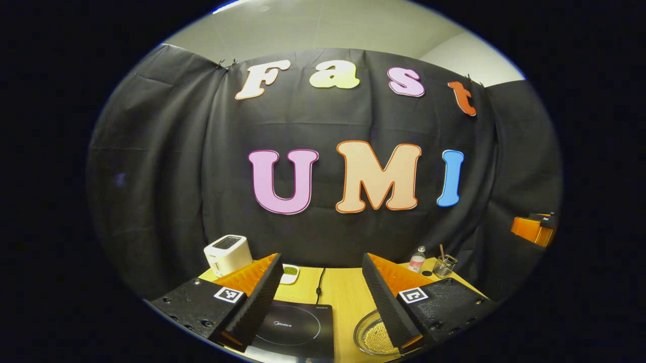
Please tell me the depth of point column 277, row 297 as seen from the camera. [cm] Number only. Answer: 43.4
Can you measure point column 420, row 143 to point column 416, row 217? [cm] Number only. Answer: 36.4
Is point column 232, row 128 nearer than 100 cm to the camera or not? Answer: yes
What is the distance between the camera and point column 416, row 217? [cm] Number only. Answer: 62.0
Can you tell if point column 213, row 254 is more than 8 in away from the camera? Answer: yes
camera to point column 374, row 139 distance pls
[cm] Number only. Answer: 59.8
